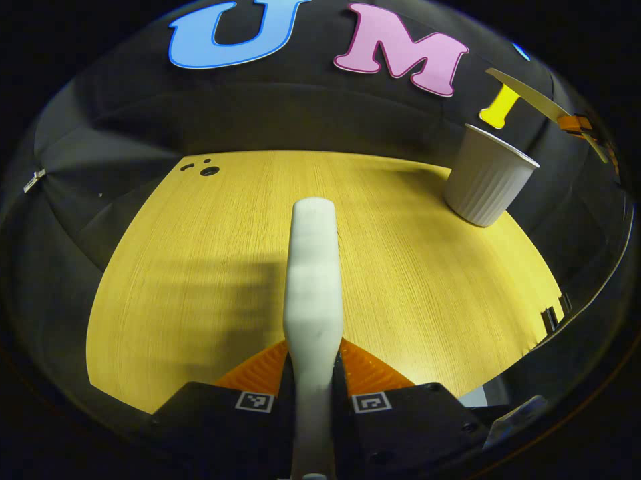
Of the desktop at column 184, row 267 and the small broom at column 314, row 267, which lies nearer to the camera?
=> small broom
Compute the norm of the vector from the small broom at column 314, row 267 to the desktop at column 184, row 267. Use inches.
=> 10.6
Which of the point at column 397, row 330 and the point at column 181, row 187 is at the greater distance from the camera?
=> point at column 181, row 187
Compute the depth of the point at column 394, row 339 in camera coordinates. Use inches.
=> 9.8
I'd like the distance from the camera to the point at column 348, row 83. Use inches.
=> 15.8
